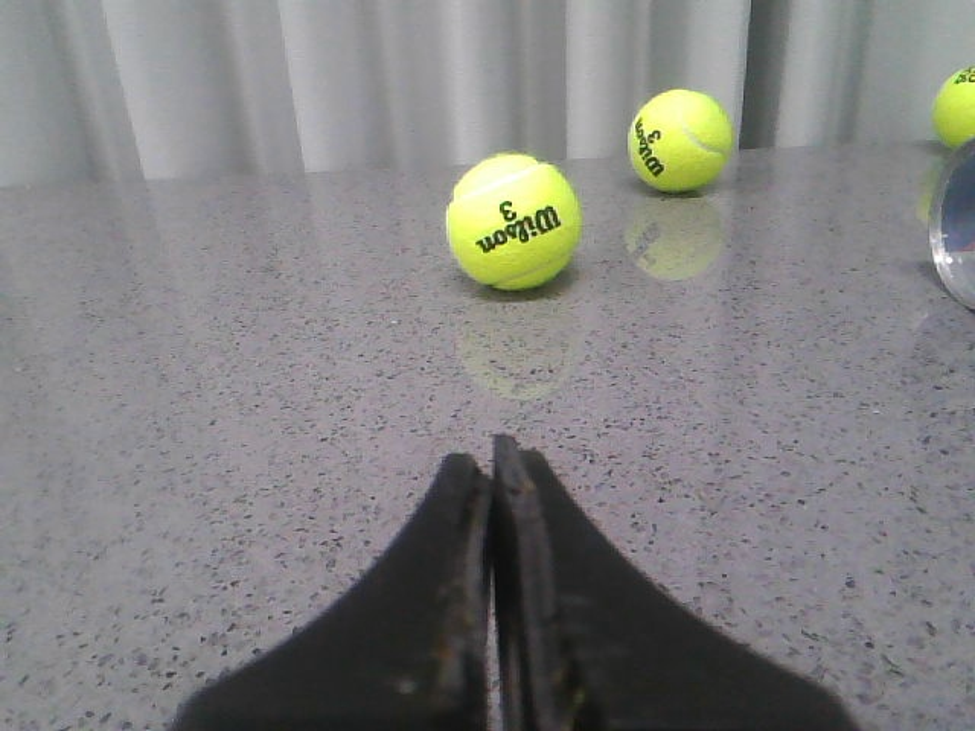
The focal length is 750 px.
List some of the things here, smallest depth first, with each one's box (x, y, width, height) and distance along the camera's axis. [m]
1. yellow tennis ball: [446, 152, 136, 139]; 0.334 m
2. yellow tennis ball: [628, 90, 106, 102]; 0.463 m

